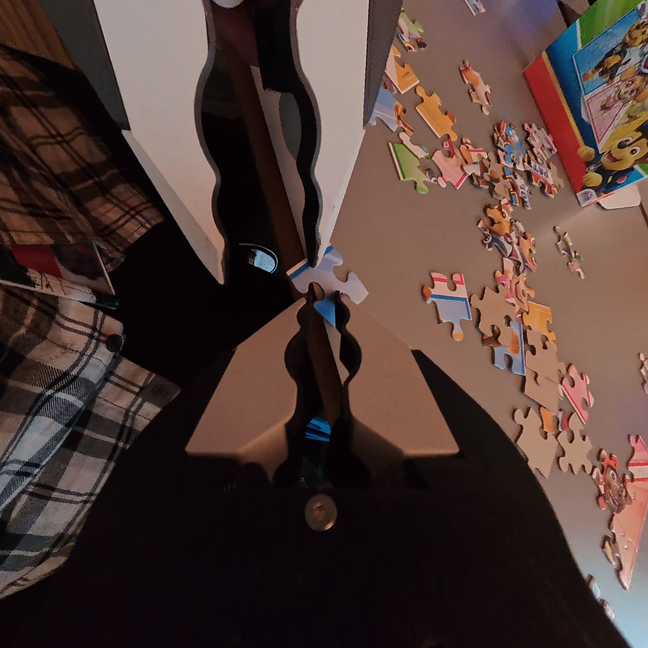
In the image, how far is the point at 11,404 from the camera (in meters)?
0.128

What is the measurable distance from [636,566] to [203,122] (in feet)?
1.636

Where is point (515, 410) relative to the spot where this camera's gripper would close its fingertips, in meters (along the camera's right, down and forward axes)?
(0.140, 0.078, 0.046)

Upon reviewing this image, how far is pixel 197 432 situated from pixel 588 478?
0.304 m

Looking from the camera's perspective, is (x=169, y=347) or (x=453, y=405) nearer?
(x=453, y=405)

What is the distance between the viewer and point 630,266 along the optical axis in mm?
351

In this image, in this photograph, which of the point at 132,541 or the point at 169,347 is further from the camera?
the point at 169,347

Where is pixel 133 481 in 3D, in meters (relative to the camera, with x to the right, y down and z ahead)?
(-0.040, 0.033, 0.057)

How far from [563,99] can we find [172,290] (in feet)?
1.517

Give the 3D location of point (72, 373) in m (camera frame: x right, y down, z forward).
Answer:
(-0.140, 0.028, 0.152)

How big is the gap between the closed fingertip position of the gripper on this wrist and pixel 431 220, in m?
0.113

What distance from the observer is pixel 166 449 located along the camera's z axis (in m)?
0.063

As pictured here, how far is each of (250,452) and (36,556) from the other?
218 mm

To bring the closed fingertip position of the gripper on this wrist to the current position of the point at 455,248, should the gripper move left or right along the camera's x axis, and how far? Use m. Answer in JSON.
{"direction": "right", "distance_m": 0.100}

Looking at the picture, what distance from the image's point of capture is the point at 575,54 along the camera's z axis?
28.9cm

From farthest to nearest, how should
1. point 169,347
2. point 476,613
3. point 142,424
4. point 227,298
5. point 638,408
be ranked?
point 638,408 → point 227,298 → point 169,347 → point 142,424 → point 476,613

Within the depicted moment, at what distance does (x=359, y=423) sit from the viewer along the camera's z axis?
0.070 meters

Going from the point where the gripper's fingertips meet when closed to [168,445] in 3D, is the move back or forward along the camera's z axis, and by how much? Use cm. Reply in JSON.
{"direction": "back", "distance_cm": 8.8}

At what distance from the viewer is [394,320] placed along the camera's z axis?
0.169m

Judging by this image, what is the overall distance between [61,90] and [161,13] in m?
0.259

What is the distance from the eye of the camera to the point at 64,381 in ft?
0.490

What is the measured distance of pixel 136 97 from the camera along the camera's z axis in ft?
0.244

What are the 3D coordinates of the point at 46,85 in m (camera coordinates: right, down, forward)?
(-0.221, -0.190, 0.216)

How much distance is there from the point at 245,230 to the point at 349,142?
0.118 metres

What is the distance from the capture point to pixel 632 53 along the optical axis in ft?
0.851

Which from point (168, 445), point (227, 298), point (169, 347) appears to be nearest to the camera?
point (168, 445)

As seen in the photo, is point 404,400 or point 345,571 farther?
point 404,400
